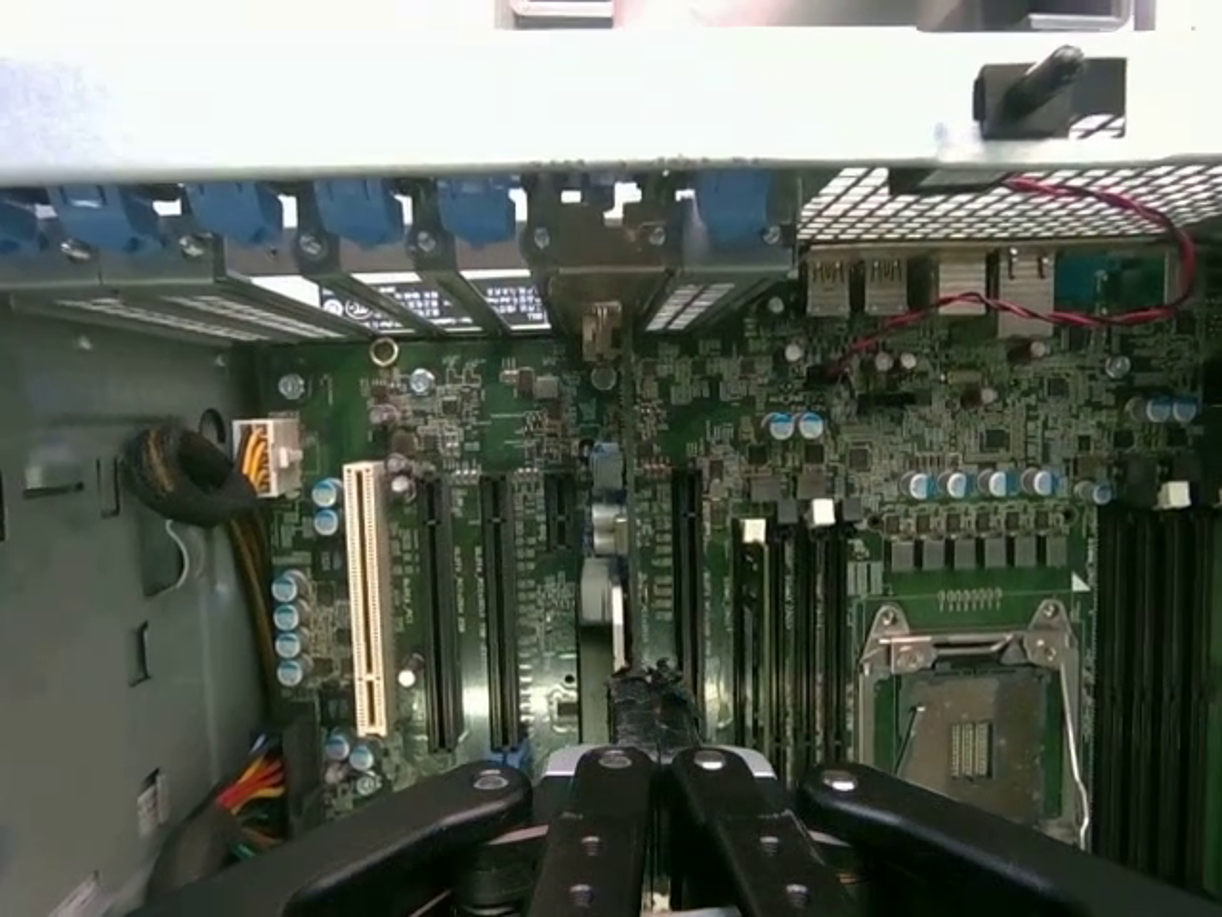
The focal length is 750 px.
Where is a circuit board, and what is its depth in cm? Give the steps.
Location: (854, 549)
Edges: (273, 539), (1095, 569)
Size in pixels = √((1095 - 273)² + (569 - 539)²) = 823 px
True size ≈ 27.4 cm
Depth = focal length · true size / size in pixels = 750 · 27.4 / 823 = 25.0 cm
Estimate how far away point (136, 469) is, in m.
0.178
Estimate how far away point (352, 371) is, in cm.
24.0
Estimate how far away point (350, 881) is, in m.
0.080
